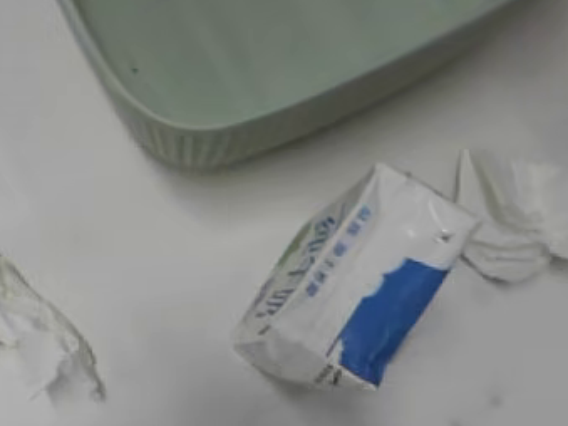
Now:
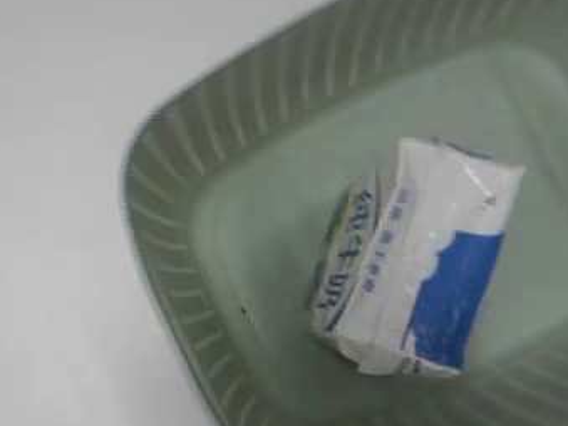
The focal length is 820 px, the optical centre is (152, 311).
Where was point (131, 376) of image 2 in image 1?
[9, 80]
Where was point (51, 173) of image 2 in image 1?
out of view
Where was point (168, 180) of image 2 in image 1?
out of view
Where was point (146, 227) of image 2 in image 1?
out of view
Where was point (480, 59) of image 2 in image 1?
out of view
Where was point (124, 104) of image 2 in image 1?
out of view
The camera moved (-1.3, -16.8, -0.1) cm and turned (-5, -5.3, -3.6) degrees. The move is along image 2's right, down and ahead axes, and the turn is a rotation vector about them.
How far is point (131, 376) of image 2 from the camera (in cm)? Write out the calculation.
Same point in image 1: (9, 80)
Lens distortion: small
Corrected for the turn = (9, 80) rotated by (5, 5.3, 3.6) degrees = (100, -3)
Parallax in y = -3 − 376 = -379 px
Pixels from centre = -3 − 311 = -314 px
Depth = (focal length × move down − pixels from centre × move ahead) ÷ parallax = (820 × (-16.8) − (-314) × (-0.1)) ÷ (-379) = (-13776 − 31.4) ÷ (-379) = -13807.4 ÷ (-379) = 36.4 cm
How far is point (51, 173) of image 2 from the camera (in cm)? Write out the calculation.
Same point in image 1: out of view, so can't triangulate
Depth by eye ≈ 37.3 cm
